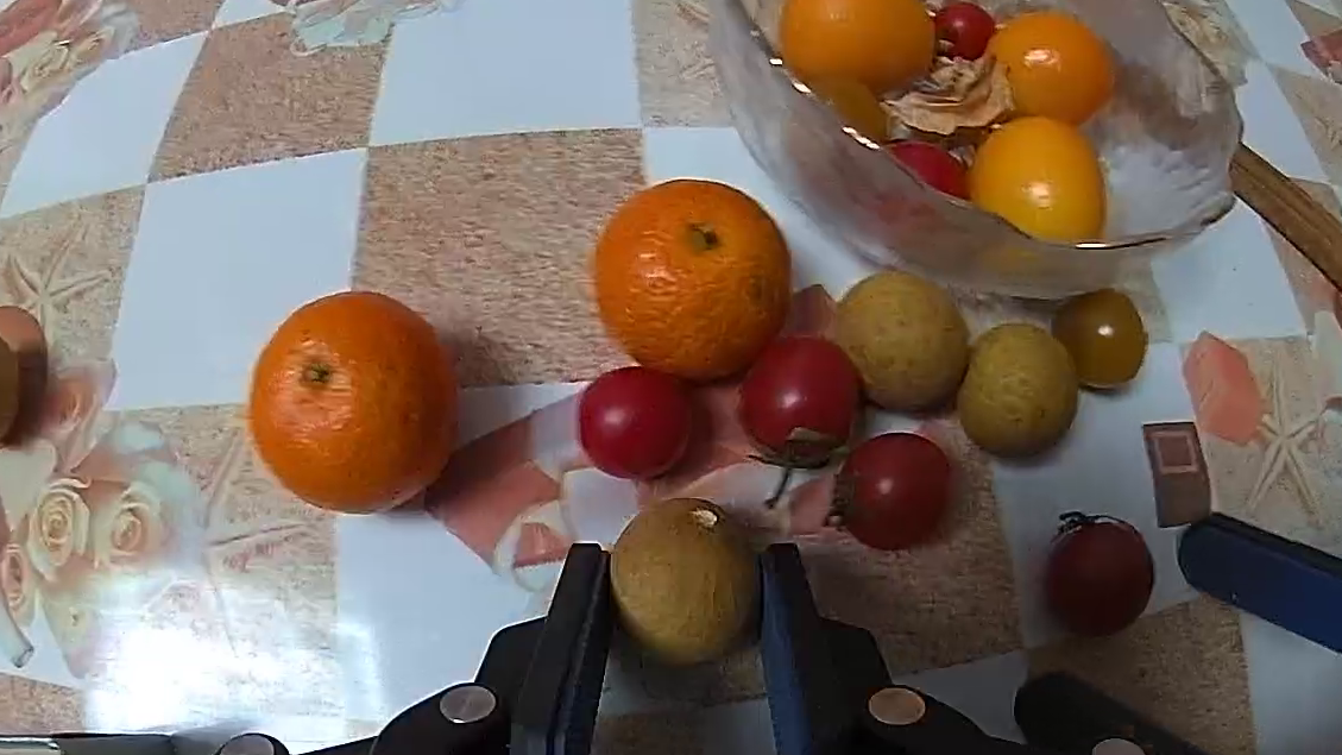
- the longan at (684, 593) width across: 0.023 metres
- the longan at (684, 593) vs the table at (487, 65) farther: the table
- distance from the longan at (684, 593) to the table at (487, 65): 0.140 metres
